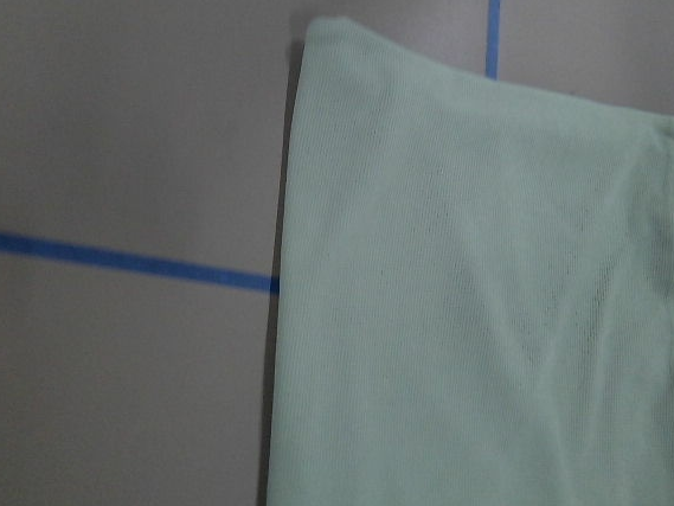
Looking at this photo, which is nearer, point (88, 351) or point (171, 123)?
point (88, 351)

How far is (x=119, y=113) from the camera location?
29.8 cm

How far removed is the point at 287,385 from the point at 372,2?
253mm

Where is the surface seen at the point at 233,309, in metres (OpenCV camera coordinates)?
(-0.056, 0.031, 0.302)

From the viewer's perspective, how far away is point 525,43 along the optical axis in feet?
1.33

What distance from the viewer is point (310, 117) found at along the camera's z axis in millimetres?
335

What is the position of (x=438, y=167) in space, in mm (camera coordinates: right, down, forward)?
(67, -56, 360)

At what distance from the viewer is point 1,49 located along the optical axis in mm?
283

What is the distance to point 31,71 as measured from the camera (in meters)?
0.29

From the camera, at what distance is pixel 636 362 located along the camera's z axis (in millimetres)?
388

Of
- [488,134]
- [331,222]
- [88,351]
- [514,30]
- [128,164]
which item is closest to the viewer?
[88,351]

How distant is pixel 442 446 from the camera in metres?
0.33

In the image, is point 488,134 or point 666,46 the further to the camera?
point 666,46

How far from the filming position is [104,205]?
11.34 inches

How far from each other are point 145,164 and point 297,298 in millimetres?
110

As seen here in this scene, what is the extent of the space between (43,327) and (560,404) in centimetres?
31.0

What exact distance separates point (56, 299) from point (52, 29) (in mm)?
144

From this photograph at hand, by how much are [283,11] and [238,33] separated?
35mm

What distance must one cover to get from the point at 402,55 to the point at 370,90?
3.8 centimetres

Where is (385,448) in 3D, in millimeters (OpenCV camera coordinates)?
(28, 112, 317)

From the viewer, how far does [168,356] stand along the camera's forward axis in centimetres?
28.6

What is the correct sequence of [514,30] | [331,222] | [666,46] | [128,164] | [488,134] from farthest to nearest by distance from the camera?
[666,46]
[514,30]
[488,134]
[331,222]
[128,164]

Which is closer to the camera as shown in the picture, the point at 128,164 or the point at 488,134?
the point at 128,164
